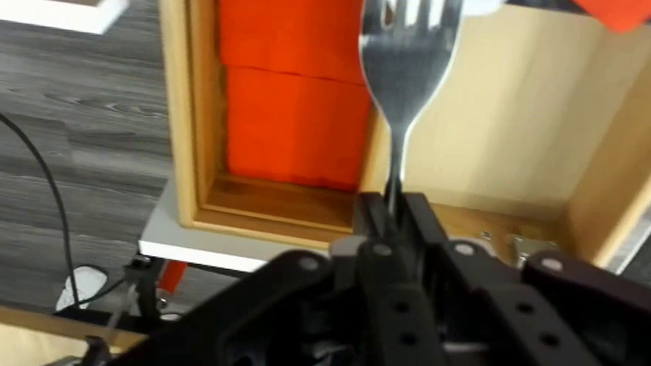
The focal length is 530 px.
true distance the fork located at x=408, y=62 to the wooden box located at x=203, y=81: 30.4 centimetres
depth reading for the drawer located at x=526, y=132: 48.9 centimetres
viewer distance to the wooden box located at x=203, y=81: 43.0 centimetres
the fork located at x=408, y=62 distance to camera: 15.6 centimetres
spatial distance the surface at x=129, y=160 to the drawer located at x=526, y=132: 127.1 centimetres
